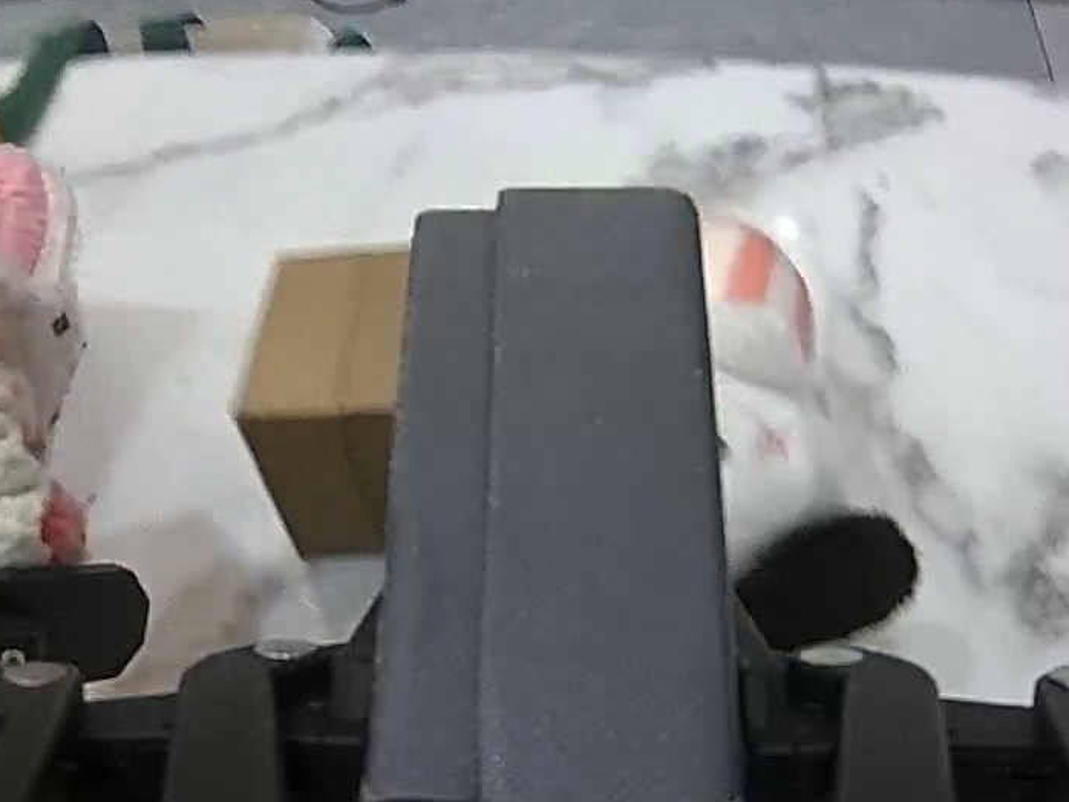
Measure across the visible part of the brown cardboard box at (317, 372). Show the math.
True size: about 8.0 cm
Edge pixels: (301, 554), (329, 250)
Size in pixels = sqrt((329 - 301)^2 + (554 - 250)^2) = 305 px
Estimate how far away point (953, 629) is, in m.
0.267
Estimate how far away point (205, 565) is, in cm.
30.2
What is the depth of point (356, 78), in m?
0.474
